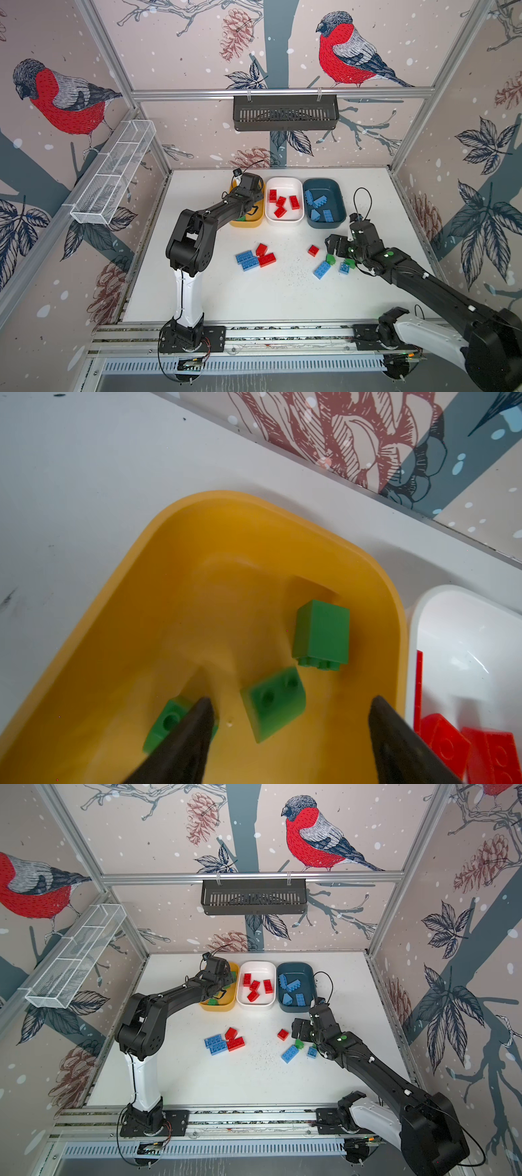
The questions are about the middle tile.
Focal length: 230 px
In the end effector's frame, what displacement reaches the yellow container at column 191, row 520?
Left: 2.3 in, then up: 2.1 in, then forward: 3.2 in
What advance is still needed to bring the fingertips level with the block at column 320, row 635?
Roughly 2.5 in
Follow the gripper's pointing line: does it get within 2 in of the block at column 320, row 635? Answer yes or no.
Yes
